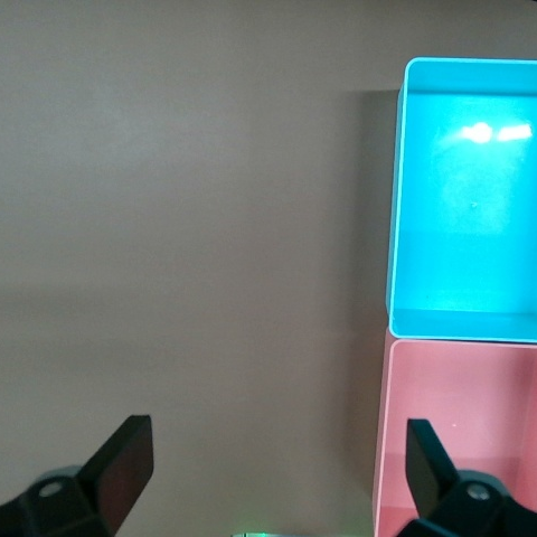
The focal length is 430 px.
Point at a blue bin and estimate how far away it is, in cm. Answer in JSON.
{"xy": [506, 142], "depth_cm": 57.8}
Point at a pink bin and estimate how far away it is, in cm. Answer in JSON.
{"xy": [499, 402], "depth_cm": 63.6}
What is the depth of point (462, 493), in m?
0.10
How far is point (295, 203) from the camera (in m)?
0.60
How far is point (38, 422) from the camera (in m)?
0.67
